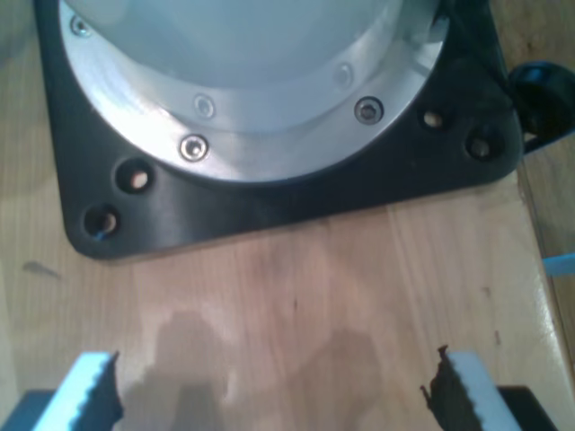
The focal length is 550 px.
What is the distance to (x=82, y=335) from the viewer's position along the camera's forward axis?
176mm

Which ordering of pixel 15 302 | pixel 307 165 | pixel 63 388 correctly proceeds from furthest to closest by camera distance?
pixel 15 302 > pixel 307 165 > pixel 63 388

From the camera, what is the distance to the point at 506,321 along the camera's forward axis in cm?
16.9

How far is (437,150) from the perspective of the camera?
0.563 ft

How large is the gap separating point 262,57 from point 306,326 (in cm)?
9.9

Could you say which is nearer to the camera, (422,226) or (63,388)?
(63,388)

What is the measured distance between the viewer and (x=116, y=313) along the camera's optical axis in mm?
176

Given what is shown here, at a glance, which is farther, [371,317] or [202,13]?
[371,317]

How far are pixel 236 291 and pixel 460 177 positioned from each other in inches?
3.09

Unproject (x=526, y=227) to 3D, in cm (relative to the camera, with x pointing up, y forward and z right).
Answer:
(-0.3, 17.2, 7.4)

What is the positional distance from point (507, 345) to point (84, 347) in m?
0.132

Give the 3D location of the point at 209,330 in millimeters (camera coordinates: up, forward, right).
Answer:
(-35, 173, -25)

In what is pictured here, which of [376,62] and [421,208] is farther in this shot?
[421,208]

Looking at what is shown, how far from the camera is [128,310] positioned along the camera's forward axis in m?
0.176

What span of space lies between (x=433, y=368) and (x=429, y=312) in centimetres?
1.7

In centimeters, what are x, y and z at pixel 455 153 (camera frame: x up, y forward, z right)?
(2.1, 17.1, 5.2)

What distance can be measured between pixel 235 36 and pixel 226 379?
0.380 feet

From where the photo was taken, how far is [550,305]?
169 mm

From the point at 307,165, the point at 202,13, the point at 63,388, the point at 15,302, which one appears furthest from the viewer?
the point at 15,302

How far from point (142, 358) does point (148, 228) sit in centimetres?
4.1

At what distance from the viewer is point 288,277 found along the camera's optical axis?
174 millimetres

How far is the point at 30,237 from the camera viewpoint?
0.181 m

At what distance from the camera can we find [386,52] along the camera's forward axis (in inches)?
4.66
